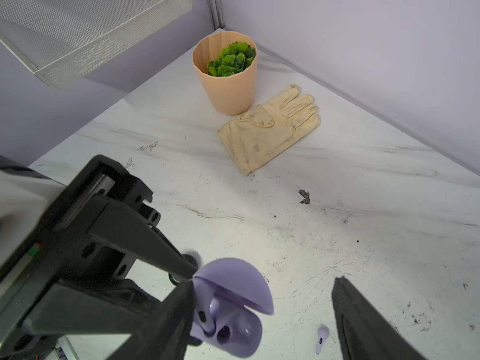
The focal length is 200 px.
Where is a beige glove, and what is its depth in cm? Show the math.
Position in the image: (262, 133)
Edge pixels: (229, 154), (313, 99)
Span in the image = sqrt((313 - 229)**2 + (154 - 99)**2) = 100 px
Physical span ~ 24.7 cm
Distance from the camera = focal length * physical span / span in the image = 200 * 24.7 / 100 = 49.4 cm
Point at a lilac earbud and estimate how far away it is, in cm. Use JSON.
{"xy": [323, 331], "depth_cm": 32.0}
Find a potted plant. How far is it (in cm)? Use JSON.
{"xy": [226, 53], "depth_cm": 43.1}
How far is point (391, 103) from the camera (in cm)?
48.1
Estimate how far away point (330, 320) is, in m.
0.329
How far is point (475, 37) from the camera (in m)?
0.323
